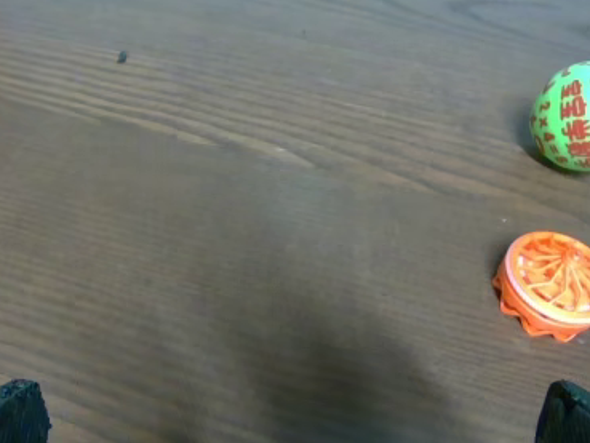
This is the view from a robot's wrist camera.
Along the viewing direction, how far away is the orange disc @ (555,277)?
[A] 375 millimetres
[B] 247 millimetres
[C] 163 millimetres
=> B
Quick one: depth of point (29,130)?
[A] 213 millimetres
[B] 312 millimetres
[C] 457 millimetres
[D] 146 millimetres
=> B
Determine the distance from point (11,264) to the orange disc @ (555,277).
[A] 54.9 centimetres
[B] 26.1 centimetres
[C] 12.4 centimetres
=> B
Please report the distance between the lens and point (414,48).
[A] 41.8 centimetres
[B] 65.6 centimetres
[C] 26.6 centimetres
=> A
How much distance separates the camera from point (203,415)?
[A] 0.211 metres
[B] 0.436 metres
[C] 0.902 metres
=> A
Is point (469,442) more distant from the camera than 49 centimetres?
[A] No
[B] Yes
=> A
